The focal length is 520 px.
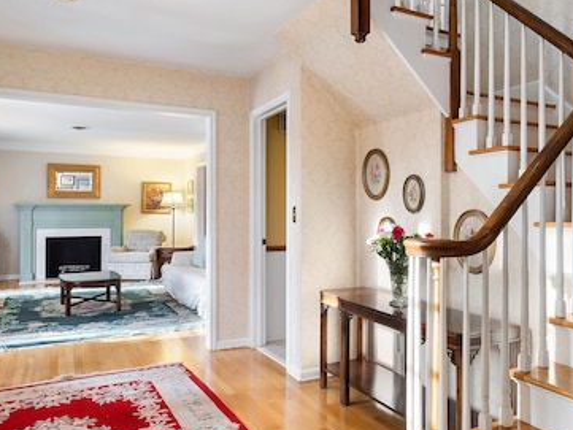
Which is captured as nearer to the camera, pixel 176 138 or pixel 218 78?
pixel 218 78

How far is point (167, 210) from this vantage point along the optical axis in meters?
10.9

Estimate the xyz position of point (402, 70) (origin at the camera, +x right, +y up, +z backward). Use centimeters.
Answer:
(68, 84, -298)

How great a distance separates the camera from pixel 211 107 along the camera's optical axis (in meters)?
4.74

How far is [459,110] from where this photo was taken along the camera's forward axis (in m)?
2.89

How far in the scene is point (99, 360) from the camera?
4379mm

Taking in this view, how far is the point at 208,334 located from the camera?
4.64 metres

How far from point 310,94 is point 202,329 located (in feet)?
9.50

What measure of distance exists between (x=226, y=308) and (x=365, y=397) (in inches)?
69.3

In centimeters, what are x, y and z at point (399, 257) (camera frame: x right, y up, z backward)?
(70, -27, -312)

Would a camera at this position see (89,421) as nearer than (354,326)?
Yes

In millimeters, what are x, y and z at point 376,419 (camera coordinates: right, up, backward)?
(539, -1211, -2968)

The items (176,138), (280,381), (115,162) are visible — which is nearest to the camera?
(280,381)

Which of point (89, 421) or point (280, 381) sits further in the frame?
point (280, 381)

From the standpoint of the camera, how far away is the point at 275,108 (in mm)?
4332

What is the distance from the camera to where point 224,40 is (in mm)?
3841

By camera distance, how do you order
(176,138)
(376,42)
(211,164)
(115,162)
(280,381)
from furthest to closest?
(115,162), (176,138), (211,164), (280,381), (376,42)

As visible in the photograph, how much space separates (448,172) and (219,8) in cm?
174

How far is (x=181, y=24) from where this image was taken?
3.57 m

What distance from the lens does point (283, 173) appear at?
16.4 feet

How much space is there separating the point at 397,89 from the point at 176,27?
1568mm

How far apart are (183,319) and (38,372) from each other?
206 cm

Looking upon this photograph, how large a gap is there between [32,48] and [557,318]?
411 cm
